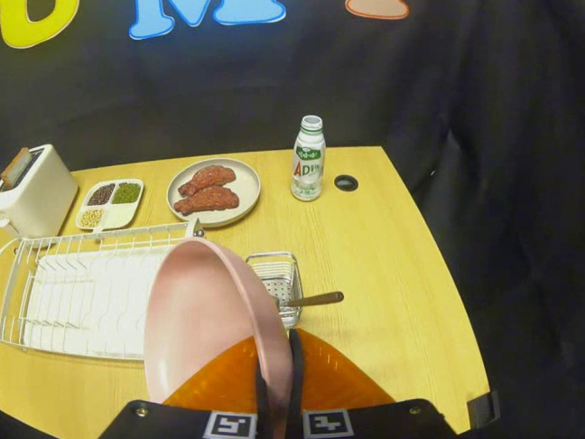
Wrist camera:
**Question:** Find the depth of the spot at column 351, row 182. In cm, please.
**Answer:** 65.2 cm.

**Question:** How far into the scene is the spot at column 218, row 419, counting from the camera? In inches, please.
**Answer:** 2.5 in.

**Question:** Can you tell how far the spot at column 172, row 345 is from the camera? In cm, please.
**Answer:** 21.4 cm.

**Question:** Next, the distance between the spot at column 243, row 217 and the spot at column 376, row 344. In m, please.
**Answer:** 0.363 m.

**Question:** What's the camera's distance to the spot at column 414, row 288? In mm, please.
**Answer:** 457 mm.

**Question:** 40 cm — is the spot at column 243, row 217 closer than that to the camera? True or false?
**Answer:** False.

